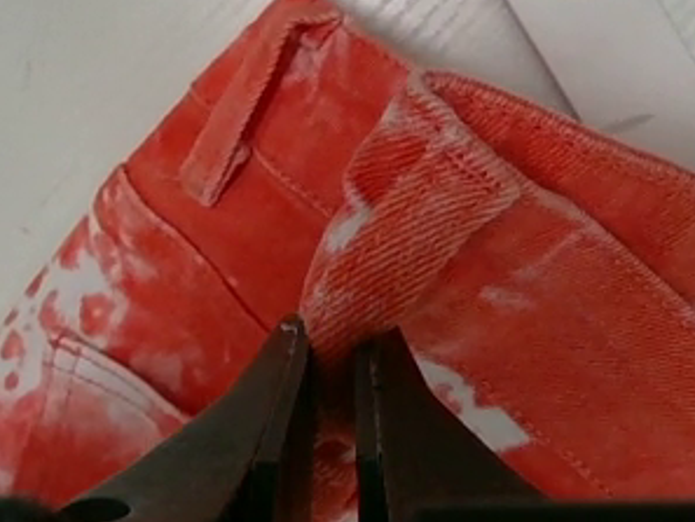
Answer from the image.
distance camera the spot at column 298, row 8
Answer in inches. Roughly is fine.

9 inches.

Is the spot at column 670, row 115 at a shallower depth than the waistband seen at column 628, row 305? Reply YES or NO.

NO.

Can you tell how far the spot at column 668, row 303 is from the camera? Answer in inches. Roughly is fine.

7 inches.

